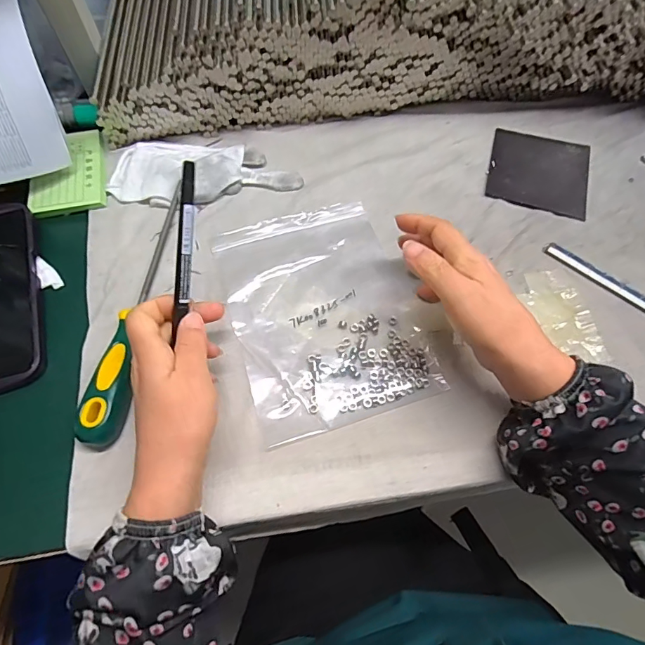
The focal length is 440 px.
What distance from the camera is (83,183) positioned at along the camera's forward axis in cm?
42.2

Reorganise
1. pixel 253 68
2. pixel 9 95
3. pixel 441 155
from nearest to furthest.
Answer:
pixel 9 95 → pixel 253 68 → pixel 441 155

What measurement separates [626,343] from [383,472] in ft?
0.76

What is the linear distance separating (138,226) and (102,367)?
0.485 ft

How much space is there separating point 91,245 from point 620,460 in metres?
0.44

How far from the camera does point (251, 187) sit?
1.428 ft

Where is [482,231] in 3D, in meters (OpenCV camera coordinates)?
(0.153, -0.087, 0.421)

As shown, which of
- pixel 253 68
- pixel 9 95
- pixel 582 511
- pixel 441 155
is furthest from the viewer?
pixel 441 155

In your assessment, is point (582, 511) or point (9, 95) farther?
point (9, 95)

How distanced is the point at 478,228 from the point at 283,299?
200mm

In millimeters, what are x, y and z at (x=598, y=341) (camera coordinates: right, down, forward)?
(232, 16, 369)

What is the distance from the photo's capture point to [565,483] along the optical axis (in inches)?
11.55

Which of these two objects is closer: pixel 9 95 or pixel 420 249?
pixel 420 249

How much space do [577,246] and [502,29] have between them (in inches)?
8.11

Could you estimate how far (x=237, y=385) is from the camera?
0.34 meters

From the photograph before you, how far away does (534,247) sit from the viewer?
40.9 cm

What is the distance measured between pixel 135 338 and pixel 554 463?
28.6 centimetres

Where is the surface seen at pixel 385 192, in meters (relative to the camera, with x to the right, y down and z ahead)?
(0.062, -0.129, 0.436)

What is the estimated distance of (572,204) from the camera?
1.421 ft

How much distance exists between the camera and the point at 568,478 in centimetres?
29.0

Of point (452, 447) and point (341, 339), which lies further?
point (341, 339)

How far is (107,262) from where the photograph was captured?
1.284ft

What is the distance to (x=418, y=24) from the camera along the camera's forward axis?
39.9 cm
